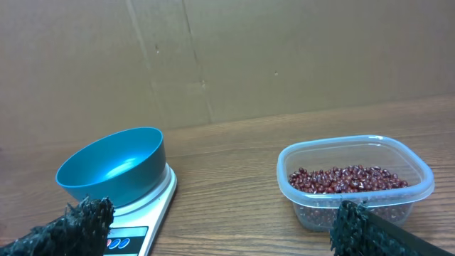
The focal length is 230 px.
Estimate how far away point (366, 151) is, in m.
0.317
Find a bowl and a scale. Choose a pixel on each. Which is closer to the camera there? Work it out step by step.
Bowl: pixel (114, 155), depth ≈ 43.8 cm
Scale: pixel (139, 216), depth ≈ 34.1 cm
Depths: 34.1 < 43.8
Closer: scale
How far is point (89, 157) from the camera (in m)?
0.412
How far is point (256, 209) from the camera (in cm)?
33.8
